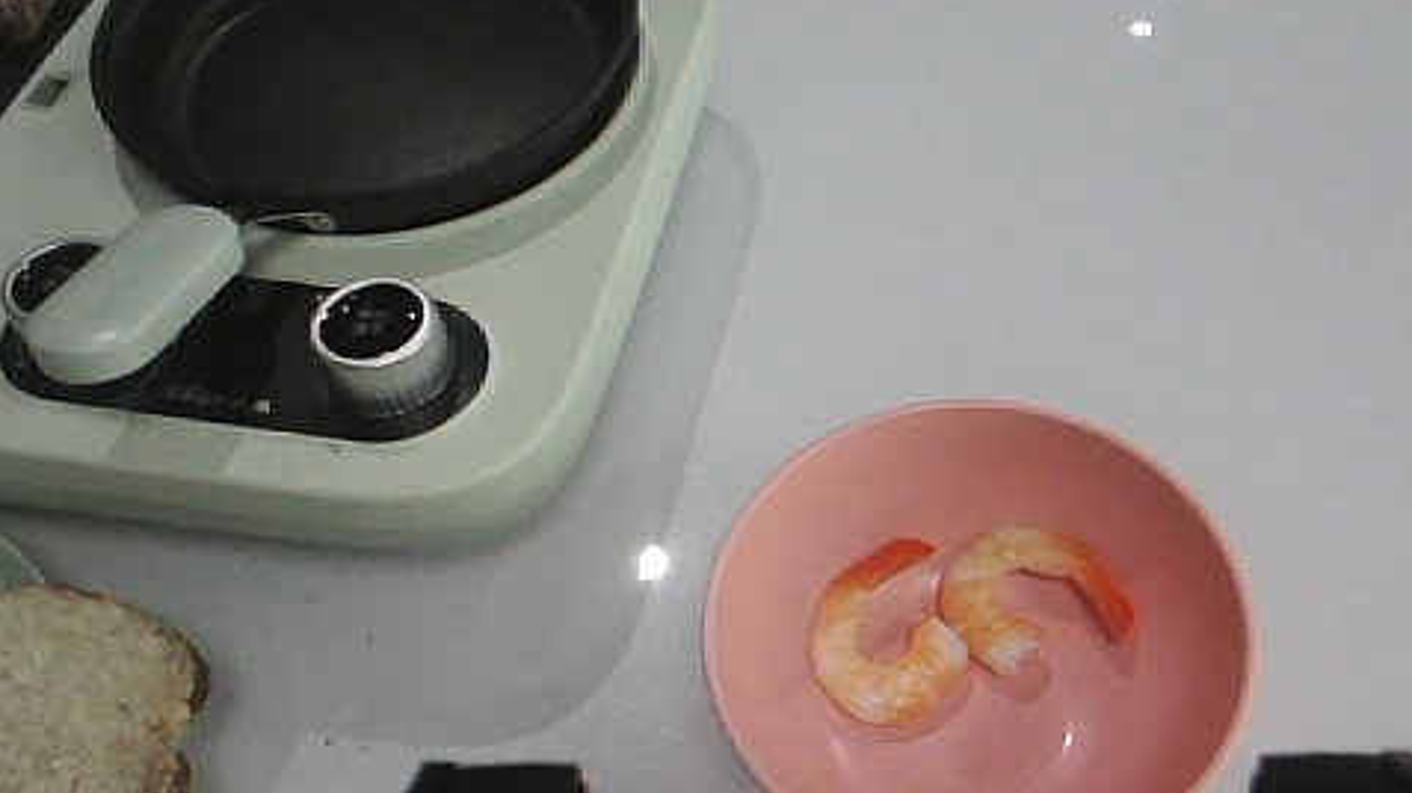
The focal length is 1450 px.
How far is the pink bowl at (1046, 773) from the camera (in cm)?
35.2
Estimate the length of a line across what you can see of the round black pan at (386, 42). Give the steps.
Real size ≈ 16.5 cm
Edge pixels: (92, 82), (638, 13)
Size in the image = √((638 − 92)² + (82 − 13)²) = 550 px
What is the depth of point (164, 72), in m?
0.467
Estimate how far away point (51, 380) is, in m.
0.395
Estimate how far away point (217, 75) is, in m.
0.474
